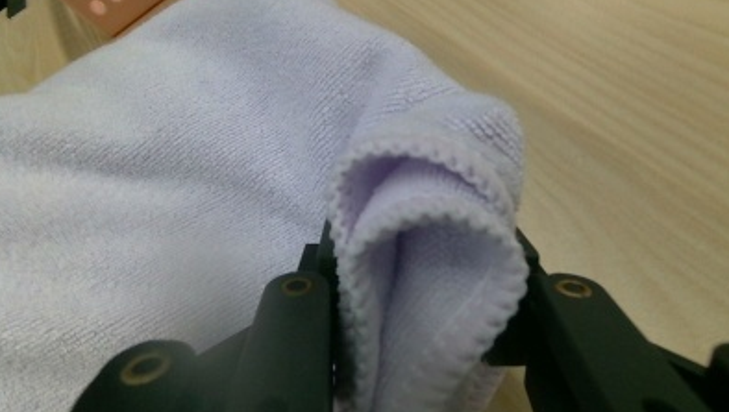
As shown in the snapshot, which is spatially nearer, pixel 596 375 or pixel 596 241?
pixel 596 375

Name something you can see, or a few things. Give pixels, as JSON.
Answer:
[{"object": "towel", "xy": [169, 191]}]

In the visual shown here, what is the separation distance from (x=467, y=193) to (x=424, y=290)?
0.069 feet

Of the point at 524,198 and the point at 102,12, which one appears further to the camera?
the point at 102,12

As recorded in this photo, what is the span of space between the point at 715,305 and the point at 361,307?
0.113m

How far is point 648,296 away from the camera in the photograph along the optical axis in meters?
0.122

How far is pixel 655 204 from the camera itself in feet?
0.434

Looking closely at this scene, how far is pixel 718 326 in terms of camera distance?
0.113 m

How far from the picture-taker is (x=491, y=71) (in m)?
0.178

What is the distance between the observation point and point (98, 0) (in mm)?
282

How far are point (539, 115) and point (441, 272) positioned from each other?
0.115m

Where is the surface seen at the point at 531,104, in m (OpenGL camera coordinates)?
(0.070, 0.042, -0.164)

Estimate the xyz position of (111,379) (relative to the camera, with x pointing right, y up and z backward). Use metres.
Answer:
(-0.034, -0.024, -0.056)

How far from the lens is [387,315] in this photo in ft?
0.261

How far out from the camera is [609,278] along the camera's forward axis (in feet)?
0.420

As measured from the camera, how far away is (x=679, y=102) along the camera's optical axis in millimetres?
144

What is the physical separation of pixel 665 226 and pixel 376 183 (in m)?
0.111

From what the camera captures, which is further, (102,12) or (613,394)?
(102,12)
